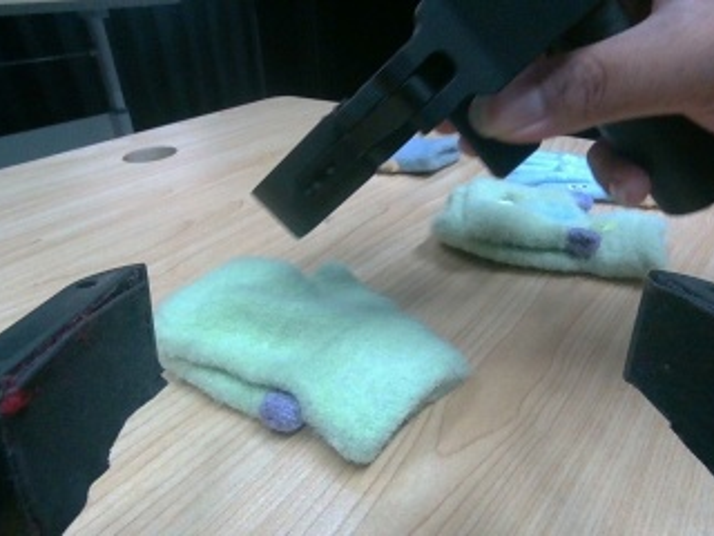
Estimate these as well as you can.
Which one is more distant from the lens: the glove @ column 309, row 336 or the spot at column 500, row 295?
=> The spot at column 500, row 295.
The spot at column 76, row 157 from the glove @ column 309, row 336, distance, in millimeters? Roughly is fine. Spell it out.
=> Three hundred ninety-seven millimetres.
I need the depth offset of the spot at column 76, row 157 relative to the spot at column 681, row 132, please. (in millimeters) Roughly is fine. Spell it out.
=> Three hundred eight millimetres.
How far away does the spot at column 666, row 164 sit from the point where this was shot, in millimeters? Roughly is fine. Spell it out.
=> One hundred fifty-five millimetres.
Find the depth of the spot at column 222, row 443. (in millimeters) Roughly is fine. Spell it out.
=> One hundred sixty-three millimetres.
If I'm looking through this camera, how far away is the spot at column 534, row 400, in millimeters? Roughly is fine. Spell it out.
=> One hundred seventy-six millimetres.
